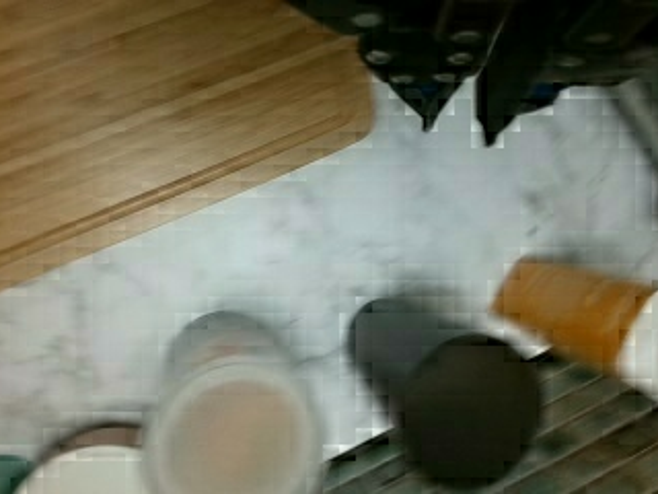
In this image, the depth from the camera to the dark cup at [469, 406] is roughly 14.2 in.
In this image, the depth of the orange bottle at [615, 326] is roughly 15.3 in.
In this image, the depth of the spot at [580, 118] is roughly 20.8 in.
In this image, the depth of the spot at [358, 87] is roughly 18.3 in.
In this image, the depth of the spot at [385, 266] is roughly 20.1 in.
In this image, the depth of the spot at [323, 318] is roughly 19.9 in.
